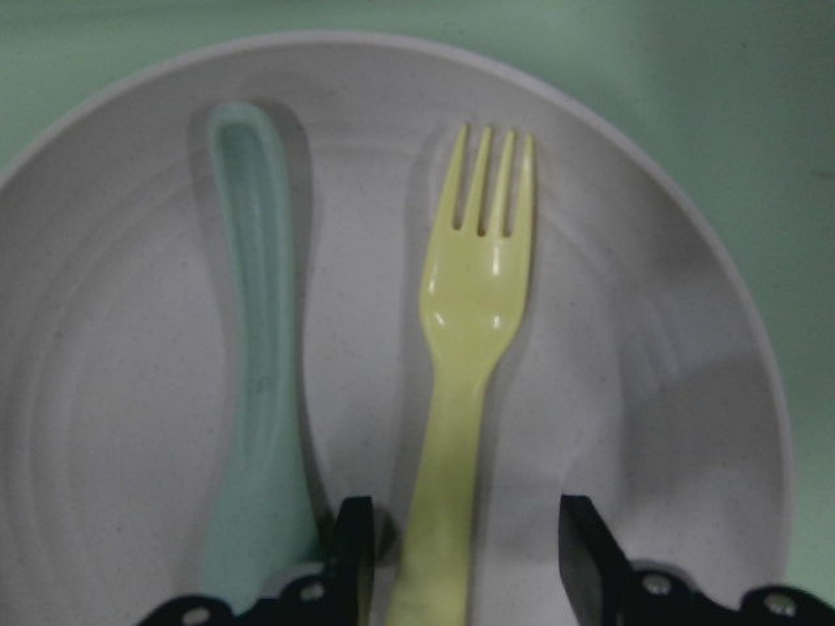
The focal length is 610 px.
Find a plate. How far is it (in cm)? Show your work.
Location: (636, 398)
Edge pixels: (395, 37), (395, 562)
Size in the image = 562 − 37 = 525 px
True size ≈ 12.8 cm
Distance from the camera = focal length × true size ÷ size in the image = 610 × 12.8 ÷ 525 = 14.9 cm
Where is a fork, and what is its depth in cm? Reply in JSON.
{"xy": [476, 268], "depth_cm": 14.9}
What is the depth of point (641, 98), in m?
0.155
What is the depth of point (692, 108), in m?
0.155
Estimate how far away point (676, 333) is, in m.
0.142
